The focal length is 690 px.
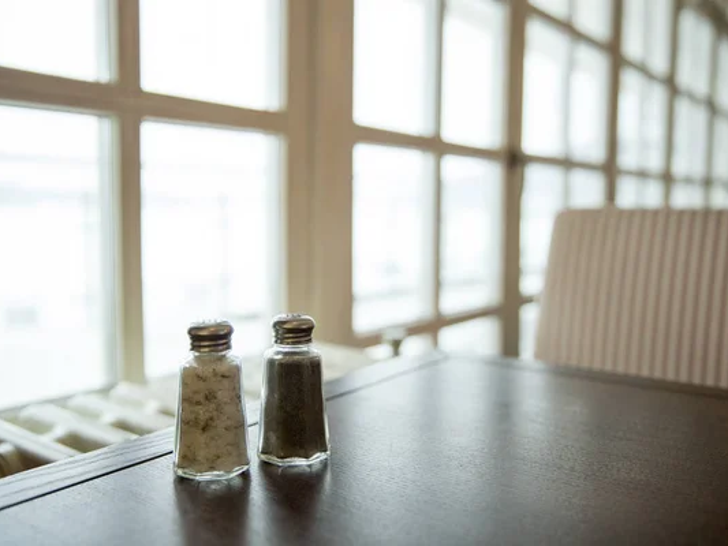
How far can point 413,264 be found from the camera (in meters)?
1.77

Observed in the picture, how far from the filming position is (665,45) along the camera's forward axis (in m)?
3.36

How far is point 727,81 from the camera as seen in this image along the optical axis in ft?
15.0

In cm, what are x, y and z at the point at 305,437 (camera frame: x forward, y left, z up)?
(55, 5, -13)

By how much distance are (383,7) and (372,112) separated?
0.85 ft

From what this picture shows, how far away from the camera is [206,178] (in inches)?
48.8

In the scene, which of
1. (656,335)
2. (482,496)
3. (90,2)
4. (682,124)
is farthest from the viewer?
(682,124)

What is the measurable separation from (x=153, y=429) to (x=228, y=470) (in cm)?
35

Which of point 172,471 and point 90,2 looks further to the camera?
point 90,2

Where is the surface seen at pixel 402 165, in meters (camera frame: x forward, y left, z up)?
(1.69, -0.09, 0.26)

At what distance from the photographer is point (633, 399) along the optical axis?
2.51 feet

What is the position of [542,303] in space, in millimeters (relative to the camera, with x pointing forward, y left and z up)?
(1346, -351, -60)

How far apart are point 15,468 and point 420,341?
116 centimetres

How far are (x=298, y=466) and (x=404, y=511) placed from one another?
0.12 metres

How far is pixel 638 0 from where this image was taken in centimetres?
307

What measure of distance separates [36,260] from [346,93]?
684mm

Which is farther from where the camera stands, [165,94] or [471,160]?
[471,160]

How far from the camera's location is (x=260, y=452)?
0.56 m

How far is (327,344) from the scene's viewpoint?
4.21 feet

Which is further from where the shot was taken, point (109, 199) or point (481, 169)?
point (481, 169)

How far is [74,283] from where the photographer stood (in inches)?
41.5

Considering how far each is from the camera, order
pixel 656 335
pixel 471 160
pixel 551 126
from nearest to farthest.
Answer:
pixel 656 335, pixel 471 160, pixel 551 126

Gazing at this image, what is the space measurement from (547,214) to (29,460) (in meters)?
1.97
